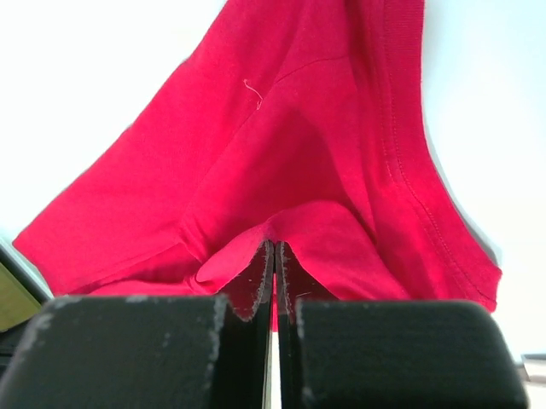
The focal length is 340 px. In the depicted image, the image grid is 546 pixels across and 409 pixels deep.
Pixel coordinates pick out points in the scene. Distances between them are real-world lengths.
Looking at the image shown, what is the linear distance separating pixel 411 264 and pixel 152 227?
23.6 centimetres

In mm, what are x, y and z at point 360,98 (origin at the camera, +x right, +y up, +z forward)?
(53, 62, 187)

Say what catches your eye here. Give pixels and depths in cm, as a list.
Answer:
- crimson t-shirt (299, 128): 20.6 cm

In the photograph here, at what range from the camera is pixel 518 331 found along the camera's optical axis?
0.224 meters

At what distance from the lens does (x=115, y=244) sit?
35.3 cm

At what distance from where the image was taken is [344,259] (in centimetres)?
22.6

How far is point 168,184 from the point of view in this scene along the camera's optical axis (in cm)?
28.7

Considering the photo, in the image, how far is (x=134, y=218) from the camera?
323 millimetres

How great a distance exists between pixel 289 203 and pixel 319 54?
4.02 inches

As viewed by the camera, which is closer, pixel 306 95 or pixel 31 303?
pixel 306 95

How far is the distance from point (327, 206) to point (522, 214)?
122 mm

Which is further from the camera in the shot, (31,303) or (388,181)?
(31,303)

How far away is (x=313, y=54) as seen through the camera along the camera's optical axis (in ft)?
0.588

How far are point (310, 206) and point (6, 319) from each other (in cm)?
53.5

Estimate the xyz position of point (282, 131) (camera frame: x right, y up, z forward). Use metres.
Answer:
(0.008, 0.047, 0.210)

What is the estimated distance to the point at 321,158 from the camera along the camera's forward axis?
214 mm

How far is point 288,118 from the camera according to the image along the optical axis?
0.669ft
